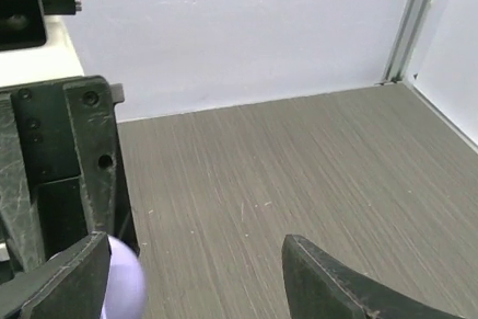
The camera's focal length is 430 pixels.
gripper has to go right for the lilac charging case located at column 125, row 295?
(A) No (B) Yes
(A) No
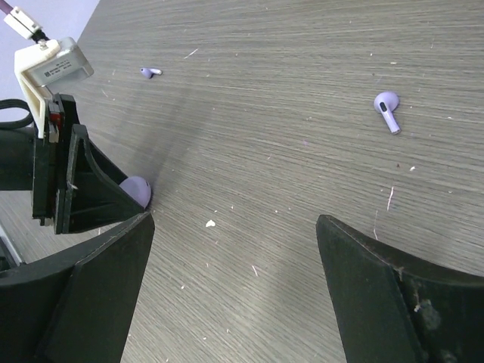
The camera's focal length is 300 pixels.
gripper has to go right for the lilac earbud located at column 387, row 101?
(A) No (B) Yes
(B) Yes
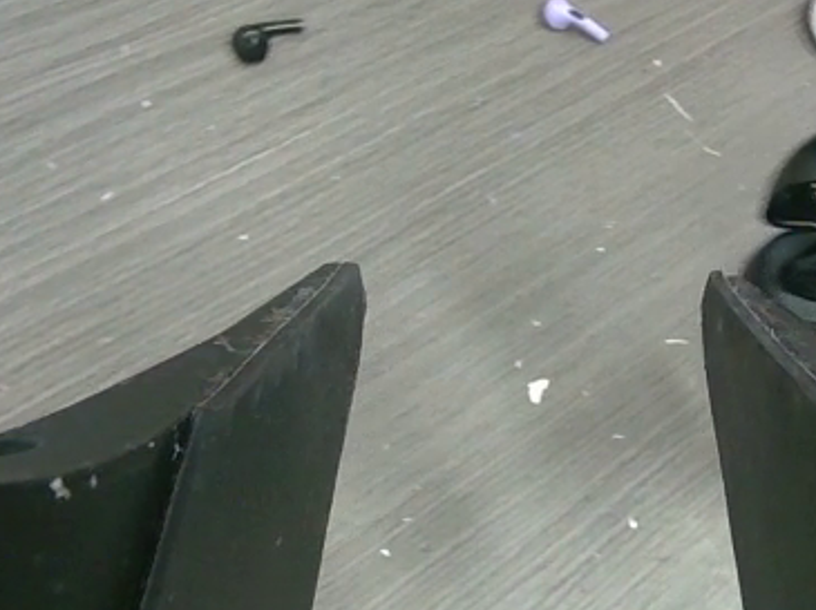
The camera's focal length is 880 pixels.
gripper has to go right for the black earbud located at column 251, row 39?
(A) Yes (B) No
(B) No
